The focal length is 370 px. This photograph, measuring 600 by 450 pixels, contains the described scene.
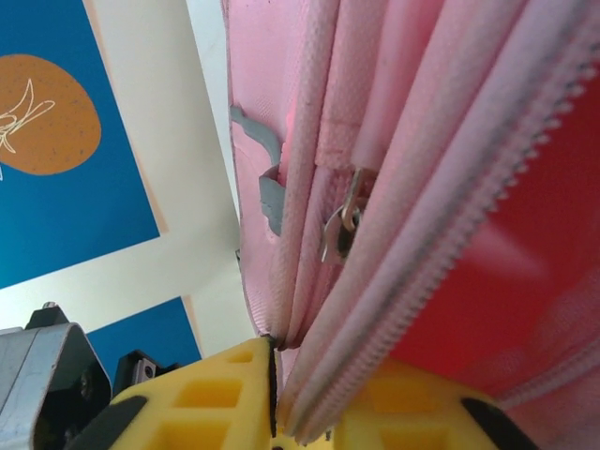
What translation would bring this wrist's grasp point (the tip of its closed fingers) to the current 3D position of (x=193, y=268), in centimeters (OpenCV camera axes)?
(-19.7, 4.8, 59.4)

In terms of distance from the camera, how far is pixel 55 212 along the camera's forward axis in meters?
0.555

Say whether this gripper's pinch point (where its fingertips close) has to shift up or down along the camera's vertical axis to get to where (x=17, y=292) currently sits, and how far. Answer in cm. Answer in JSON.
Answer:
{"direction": "down", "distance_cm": 7.0}

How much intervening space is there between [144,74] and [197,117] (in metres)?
0.100

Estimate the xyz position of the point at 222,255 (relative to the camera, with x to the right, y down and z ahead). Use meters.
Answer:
(-0.145, 0.058, 0.709)

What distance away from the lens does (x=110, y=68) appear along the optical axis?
1.777 ft

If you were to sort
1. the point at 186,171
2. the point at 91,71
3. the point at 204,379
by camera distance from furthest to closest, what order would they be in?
the point at 186,171, the point at 91,71, the point at 204,379

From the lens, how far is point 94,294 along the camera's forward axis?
613mm

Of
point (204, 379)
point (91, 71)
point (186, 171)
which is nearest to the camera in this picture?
point (204, 379)

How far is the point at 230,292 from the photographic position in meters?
0.740

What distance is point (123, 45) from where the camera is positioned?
541 millimetres

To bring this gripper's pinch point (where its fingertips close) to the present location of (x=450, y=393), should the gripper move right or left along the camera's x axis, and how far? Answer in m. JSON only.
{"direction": "right", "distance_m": 0.025}

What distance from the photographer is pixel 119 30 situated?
534 millimetres

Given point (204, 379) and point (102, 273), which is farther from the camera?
point (102, 273)

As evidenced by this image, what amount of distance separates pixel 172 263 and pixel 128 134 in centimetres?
23.4

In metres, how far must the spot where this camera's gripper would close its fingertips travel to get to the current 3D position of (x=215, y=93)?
0.512

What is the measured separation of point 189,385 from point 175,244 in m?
0.623

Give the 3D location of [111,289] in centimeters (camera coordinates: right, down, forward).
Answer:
(-31.9, 10.9, 62.4)

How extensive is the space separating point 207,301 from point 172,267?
104mm

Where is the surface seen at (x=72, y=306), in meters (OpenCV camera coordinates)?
(-0.371, 0.133, 0.600)

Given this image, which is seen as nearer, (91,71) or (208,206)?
(91,71)

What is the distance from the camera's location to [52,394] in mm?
105

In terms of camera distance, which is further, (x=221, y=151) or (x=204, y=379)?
(x=221, y=151)

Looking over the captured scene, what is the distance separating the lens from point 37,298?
1.881 ft

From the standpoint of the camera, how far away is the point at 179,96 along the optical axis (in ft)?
1.953

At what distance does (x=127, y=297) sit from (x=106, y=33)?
421mm

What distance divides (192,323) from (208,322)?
0.032 meters
